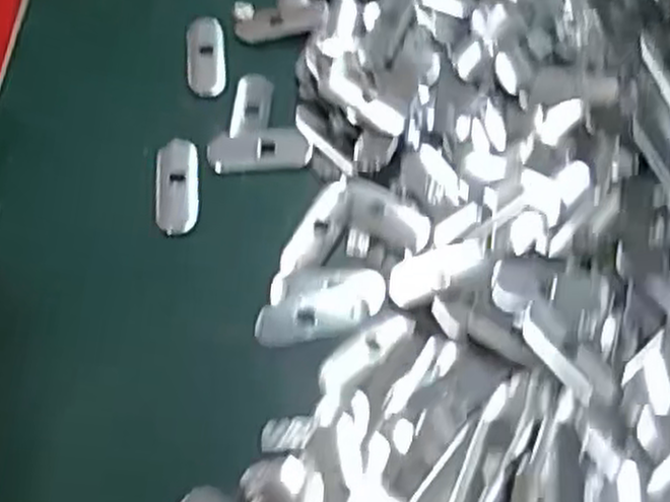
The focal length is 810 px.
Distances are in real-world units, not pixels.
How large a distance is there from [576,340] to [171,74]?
0.247 meters

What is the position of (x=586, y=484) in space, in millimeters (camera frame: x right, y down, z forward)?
(96, 89, 308)

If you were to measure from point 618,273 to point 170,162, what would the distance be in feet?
0.714

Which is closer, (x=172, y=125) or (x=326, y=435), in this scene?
(x=326, y=435)

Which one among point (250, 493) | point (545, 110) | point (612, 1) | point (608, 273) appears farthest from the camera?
point (612, 1)

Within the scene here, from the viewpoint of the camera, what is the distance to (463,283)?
356 millimetres

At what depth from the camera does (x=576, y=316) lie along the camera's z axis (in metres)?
0.341

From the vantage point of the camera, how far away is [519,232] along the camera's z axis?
36.5cm

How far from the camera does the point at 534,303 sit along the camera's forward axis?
345mm

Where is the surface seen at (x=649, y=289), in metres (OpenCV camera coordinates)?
(0.137, 0.017, 0.351)

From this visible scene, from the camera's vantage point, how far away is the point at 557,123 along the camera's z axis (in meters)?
0.386

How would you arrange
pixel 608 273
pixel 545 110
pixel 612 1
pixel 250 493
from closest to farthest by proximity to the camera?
pixel 250 493 → pixel 608 273 → pixel 545 110 → pixel 612 1

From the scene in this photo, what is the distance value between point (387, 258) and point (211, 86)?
0.444 feet

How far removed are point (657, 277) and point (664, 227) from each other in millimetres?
28

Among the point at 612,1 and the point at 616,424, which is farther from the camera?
the point at 612,1

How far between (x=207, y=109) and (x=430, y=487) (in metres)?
0.224

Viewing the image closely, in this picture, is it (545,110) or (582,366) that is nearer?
(582,366)

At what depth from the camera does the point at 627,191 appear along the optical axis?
37.2 cm

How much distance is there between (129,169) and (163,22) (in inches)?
3.69

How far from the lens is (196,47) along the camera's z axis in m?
0.432

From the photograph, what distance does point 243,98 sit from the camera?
16.51 inches

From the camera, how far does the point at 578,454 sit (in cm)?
31.1

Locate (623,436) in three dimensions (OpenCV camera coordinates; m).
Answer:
(0.113, 0.073, 0.315)
